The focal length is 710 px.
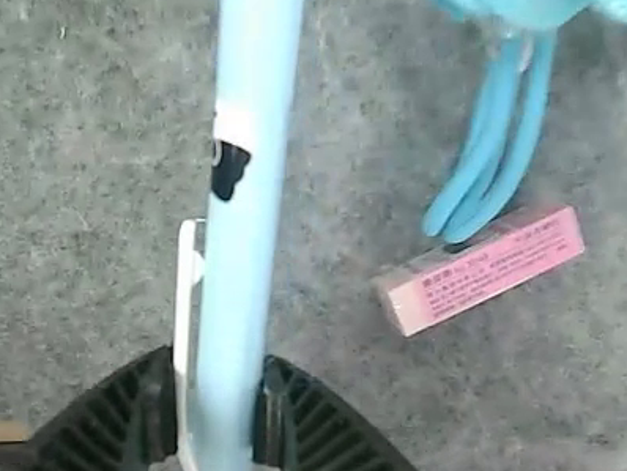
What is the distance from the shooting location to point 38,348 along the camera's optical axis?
19.9cm

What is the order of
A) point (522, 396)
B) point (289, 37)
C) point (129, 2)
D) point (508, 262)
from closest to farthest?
point (289, 37) < point (129, 2) < point (508, 262) < point (522, 396)

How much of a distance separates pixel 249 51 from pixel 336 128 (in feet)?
0.36

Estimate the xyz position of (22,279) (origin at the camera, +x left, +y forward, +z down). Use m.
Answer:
(0.082, 0.195, 0.012)

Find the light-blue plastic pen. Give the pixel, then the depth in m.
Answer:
[257, 122], 0.101 m

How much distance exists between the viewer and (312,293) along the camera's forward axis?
0.700ft

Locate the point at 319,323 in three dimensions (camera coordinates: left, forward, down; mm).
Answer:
(-2, 216, 27)

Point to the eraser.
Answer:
[481, 268]

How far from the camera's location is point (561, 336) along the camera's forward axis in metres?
0.23

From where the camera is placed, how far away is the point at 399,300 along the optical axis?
8.04 inches

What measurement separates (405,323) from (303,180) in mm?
51

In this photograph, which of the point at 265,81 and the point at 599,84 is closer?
the point at 265,81

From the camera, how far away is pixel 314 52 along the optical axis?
200 mm

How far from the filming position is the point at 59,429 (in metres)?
0.10

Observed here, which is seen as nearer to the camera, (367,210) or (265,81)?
(265,81)

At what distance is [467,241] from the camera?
8.41 inches

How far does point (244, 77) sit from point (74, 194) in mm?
110

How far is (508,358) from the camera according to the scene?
0.756 ft
